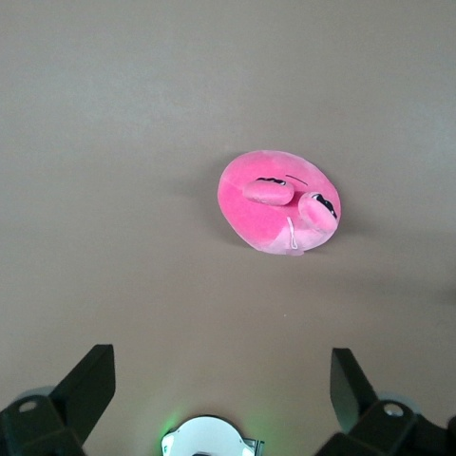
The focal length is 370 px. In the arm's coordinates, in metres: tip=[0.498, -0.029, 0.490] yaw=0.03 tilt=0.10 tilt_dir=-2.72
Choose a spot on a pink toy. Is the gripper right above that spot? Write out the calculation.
Pink toy: at (279, 203)
Where the gripper would land: (261, 243)
Gap right in the image: about 0.027 m
Gap up in the image: about 0.060 m
Image right, in the arm's axes = (cos(yaw), sin(yaw)) = (cos(0.03), sin(0.03)) = (1.000, 0.030)
Image up, in the arm's axes = (-sin(yaw), cos(yaw)) = (-0.030, 1.000)
Move = gap right * image right + gap up * image up = 0.027 * (1.000, 0.030) + 0.060 * (-0.030, 1.000) = (0.025, 0.061) m
Goal = tip + move = (0.498, -0.029) + (0.025, 0.061) = (0.523, 0.032) m
Length of the move = sqrt(0.025^2 + 0.061^2) = 0.066 m
Lined up (within 0.02 m)? 0.066 >= 0.02, so no
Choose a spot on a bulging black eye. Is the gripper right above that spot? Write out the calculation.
Bulging black eye: at (317, 197)
Where the gripper would land: (261, 243)
Gap right in the image: about 0.074 m
Gap up in the image: about 0.067 m
Image right, in the arm's axes = (cos(yaw), sin(yaw)) = (cos(0.03), sin(0.03)) = (1.000, 0.030)
Image up, in the arm's axes = (-sin(yaw), cos(yaw)) = (-0.030, 1.000)
Move = gap right * image right + gap up * image up = 0.074 * (1.000, 0.030) + 0.067 * (-0.030, 1.000) = (0.072, 0.069) m
Goal = tip + move = (0.498, -0.029) + (0.072, 0.069) = (0.570, 0.040) m
Length of the move = sqrt(0.072^2 + 0.069^2) = 0.100 m
Lined up (within 0.02 m)? 0.100 >= 0.02, so no
